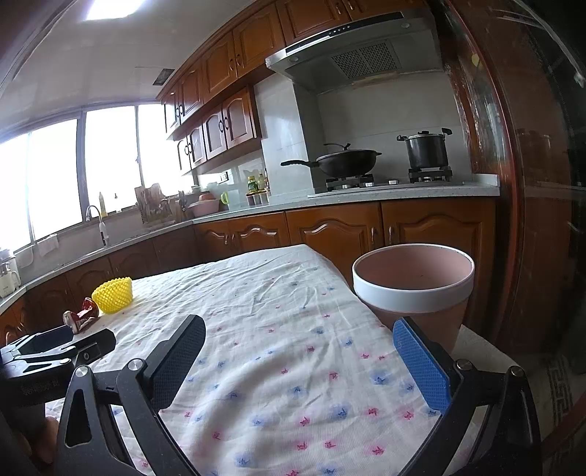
Question: Depth to point (375,311), please. I need it in metres. Format: JSON
Answer: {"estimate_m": 0.28}

Question: Which one is less deep in the scene, point (242,248) or point (222,164)? Format: JSON
Answer: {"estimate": "point (242,248)"}

Question: Roughly how much farther back than point (302,281) is point (185,150) (metres)? Format: JSON
Answer: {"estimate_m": 1.46}

Question: closer to camera: point (238,229) or point (174,203)? Format: JSON
Answer: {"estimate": "point (238,229)"}

